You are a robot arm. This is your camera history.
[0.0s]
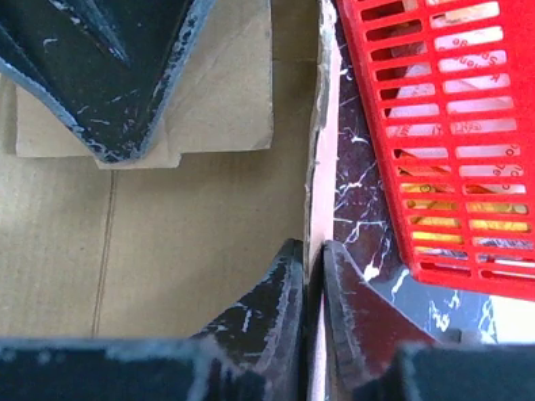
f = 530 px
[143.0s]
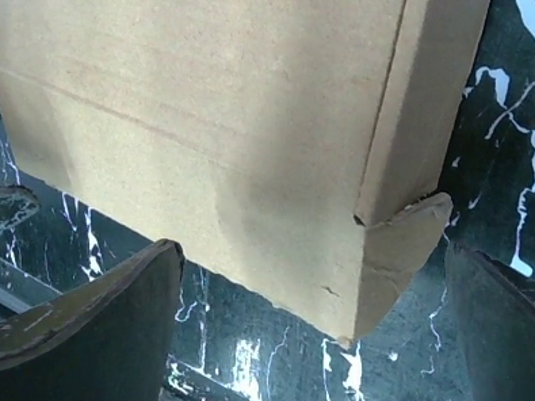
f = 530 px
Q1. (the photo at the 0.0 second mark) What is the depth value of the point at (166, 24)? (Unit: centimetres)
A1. 11.0cm

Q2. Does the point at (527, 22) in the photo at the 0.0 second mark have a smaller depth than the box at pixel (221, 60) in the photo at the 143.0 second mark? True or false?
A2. false

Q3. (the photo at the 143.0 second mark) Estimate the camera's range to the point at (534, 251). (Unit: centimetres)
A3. 15.7cm

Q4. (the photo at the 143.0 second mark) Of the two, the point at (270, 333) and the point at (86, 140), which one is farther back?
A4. the point at (270, 333)

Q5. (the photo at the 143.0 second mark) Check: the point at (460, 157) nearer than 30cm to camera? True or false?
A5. true

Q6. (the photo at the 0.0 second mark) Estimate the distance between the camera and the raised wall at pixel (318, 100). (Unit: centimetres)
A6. 14.2cm

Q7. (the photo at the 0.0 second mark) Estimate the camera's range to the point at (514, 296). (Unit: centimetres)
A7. 38.4cm

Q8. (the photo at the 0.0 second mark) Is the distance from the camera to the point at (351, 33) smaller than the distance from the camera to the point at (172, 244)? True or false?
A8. false

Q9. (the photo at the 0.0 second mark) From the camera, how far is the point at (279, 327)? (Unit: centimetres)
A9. 8.9cm

